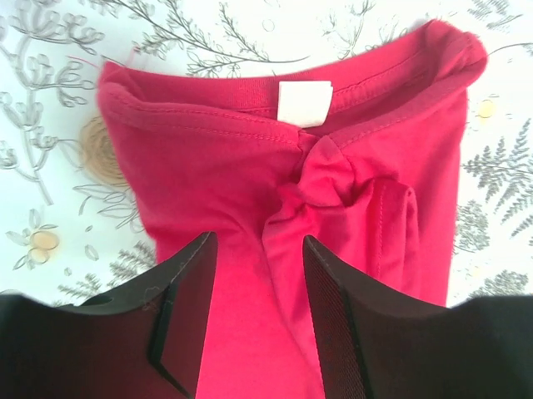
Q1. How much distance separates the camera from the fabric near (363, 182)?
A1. ~7.1 in

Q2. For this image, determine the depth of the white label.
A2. ~6.6 in

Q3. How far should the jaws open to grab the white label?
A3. ~1.1 in

